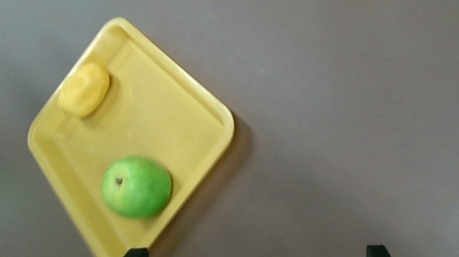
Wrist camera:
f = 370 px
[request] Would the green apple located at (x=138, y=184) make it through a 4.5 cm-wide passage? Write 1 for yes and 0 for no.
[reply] 0
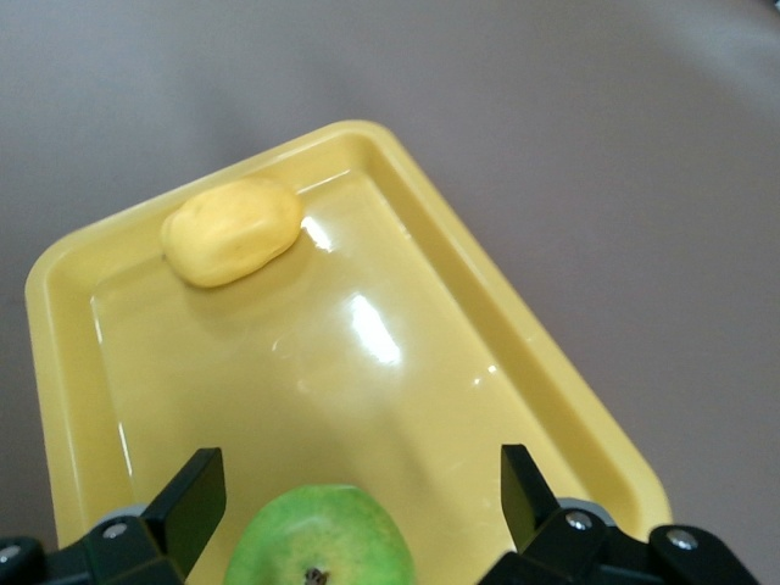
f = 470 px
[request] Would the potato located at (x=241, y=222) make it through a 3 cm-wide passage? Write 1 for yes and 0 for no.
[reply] 0
